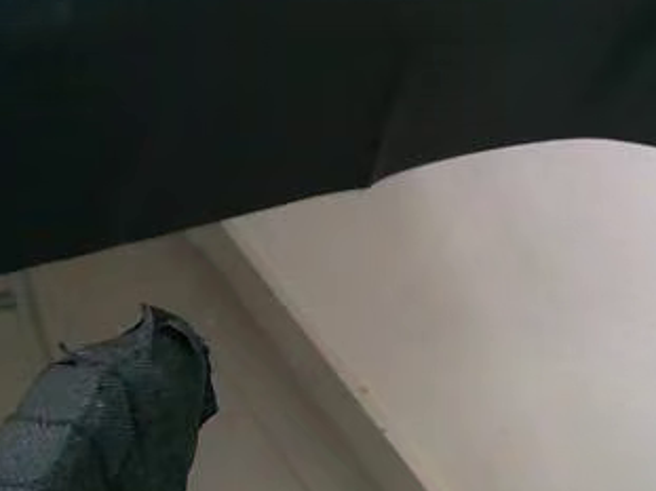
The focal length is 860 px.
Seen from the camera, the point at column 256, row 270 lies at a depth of 98.5 centimeters.
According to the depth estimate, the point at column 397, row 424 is 89.9 centimeters from the camera.
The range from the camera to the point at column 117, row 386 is 8.4 centimeters.
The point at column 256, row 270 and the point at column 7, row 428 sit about 90.6 centimeters from each other.
